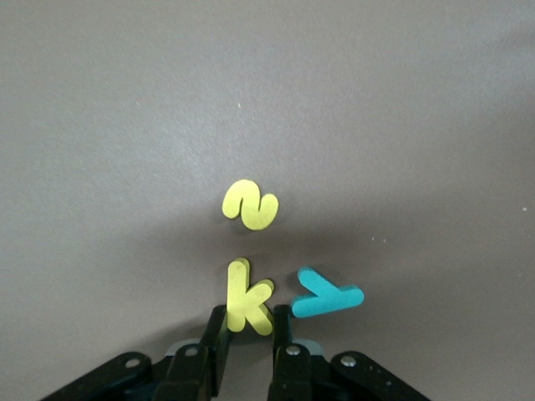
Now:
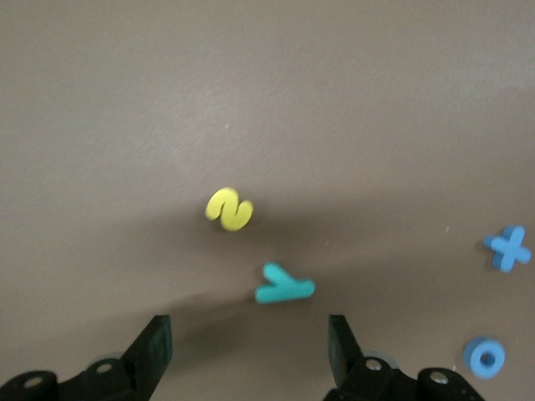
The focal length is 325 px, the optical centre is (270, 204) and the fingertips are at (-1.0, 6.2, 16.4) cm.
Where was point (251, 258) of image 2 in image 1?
[282, 264]
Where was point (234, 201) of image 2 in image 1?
[255, 195]
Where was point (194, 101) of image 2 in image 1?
[197, 80]
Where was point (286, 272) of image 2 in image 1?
[325, 280]
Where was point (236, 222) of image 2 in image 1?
[261, 220]
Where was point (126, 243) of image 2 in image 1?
[131, 256]
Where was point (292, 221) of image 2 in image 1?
[328, 215]
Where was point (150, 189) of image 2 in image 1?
[154, 188]
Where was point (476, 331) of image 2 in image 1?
out of view
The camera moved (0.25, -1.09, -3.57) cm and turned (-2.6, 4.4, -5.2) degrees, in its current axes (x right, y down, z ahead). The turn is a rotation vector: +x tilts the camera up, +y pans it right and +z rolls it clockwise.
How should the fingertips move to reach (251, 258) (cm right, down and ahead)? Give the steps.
Match in image 1: (282, 264)
Lens distortion: small
Corrected for the turn = (282, 264) rotated by (2.6, -4.4, 5.2) degrees = (252, 249)
Disparity in y = 249 − 258 = -9 px, too small to triangulate
Depth by eye ≈ 19.6 cm
Right of the camera = (x − centre x) × depth / focal length = (251 − 270) × 19.6 / 325 = -1.1 cm
Down from the camera = (y − centre y) × depth / focal length = (258 − 204) × 19.6 / 325 = 3.3 cm
Offset = (right, down, depth) − fingertips = (-1.1, 3.3, 19.6) − (-1.0, 6.2, 16.4) = (-0.1, -2.9, 3.2) cm
If I closed now, would that point be between the fingertips? no
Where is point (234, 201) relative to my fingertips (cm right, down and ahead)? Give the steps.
Match in image 1: (255, 195)
Lens distortion: small
Corrected for the turn = (255, 195) rotated by (2.6, -4.4, 5.2) degrees = (231, 178)
Disparity in y = 178 − 201 = -23 px
Pixels from centre = 178 − 204 = -26 px
Depth = (focal length × move down − pixels from centre × move ahead) / disparity = (325 × (-1.09) − (-26) × (-3.57)) / (-23) = (-354.25 − 92.82) / (-23) = -447.07 / (-23) = 19.4 cm
Right of the camera = (x − centre x) × depth / focal length = (234 − 270) × 19.4 / 325 = -2.1 cm
Down from the camera = (y − centre y) × depth / focal length = (201 − 204) × 19.4 / 325 = -0.2 cm
Offset = (right, down, depth) − fingertips = (-2.1, -0.2, 19.4) − (-1.0, 6.2, 16.4) = (-1.1, -6.4, 3.0) cm
If I closed now, would that point be between the fingertips? no
